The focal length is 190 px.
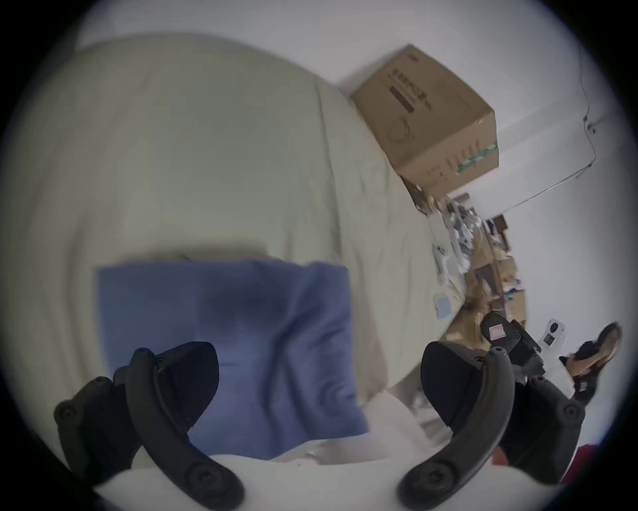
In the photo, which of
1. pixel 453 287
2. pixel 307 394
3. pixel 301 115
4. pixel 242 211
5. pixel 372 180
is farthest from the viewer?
pixel 453 287

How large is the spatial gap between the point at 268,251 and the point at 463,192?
112.07 inches

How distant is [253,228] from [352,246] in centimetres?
16.7

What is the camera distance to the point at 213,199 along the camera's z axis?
7.21 inches

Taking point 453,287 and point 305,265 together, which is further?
point 453,287

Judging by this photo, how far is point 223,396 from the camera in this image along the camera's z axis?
0.125 metres

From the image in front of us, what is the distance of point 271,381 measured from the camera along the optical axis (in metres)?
0.159

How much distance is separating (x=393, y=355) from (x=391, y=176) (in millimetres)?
562

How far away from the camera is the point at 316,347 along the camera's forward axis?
0.627 feet

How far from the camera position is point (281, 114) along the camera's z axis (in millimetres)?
317

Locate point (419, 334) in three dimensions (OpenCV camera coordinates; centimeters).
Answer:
(22.9, 17.9, 37.2)

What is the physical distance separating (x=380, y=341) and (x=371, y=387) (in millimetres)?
77

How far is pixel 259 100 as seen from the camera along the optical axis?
0.288 meters

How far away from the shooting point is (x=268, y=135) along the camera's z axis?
270 mm

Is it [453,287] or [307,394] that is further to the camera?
[453,287]

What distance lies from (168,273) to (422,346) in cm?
48.4

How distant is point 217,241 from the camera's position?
0.175 metres

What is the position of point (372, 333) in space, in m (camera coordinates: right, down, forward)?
(0.084, 0.121, 0.275)

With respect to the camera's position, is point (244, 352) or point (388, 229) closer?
point (244, 352)

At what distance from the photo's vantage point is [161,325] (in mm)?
108

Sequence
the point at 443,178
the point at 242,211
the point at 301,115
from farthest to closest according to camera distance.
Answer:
1. the point at 443,178
2. the point at 301,115
3. the point at 242,211

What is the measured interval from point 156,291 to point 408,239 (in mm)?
539

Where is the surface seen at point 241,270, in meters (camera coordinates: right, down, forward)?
(-0.073, 0.014, 0.166)
